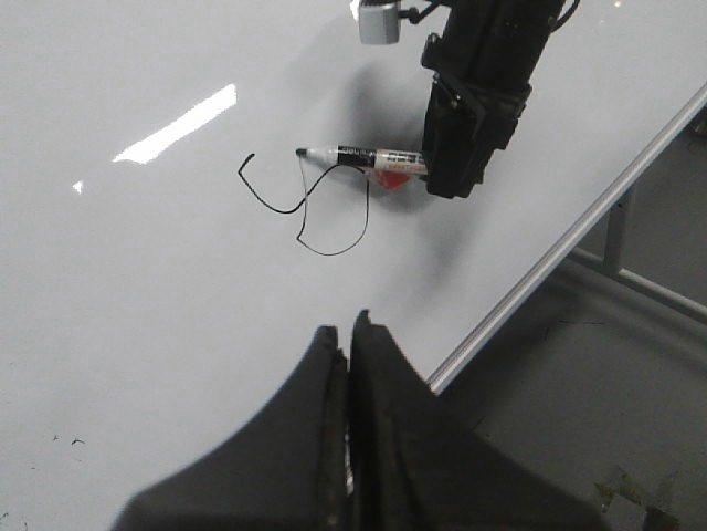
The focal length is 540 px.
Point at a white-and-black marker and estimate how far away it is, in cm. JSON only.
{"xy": [409, 163], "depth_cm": 39.7}
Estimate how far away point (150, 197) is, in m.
0.352
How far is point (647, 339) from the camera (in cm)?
121.9
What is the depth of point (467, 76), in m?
0.328
